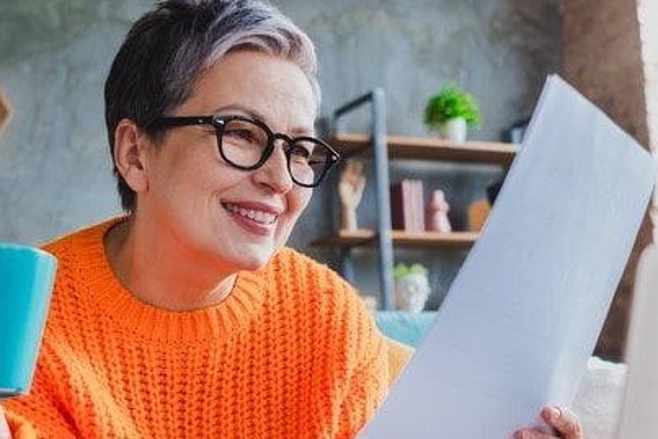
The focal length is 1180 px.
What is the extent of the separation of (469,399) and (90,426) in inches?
19.3

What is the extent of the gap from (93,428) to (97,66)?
3721mm

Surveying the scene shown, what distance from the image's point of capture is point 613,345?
4956 mm

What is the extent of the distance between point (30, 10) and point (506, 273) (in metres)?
4.21

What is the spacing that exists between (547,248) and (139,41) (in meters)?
0.78

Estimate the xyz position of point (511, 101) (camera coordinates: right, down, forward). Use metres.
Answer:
(0.84, -0.54, 5.49)

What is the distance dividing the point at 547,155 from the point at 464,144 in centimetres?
435

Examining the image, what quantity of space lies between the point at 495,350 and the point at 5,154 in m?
3.99

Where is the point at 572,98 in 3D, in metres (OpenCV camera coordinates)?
(0.15, -0.07, 0.73)

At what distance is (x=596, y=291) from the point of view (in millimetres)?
859

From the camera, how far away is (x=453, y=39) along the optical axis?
5410mm

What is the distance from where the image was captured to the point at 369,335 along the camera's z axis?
1446 mm

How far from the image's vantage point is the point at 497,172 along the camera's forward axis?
5425mm

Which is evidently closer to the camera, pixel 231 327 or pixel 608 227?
pixel 608 227

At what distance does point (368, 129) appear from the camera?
16.8ft

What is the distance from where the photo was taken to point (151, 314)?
133cm

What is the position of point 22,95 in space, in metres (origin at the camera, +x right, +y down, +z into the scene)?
(-1.15, -0.46, 4.65)

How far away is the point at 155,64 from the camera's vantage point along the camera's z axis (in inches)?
55.3

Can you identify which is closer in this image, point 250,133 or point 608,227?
point 608,227

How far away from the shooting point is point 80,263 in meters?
1.35
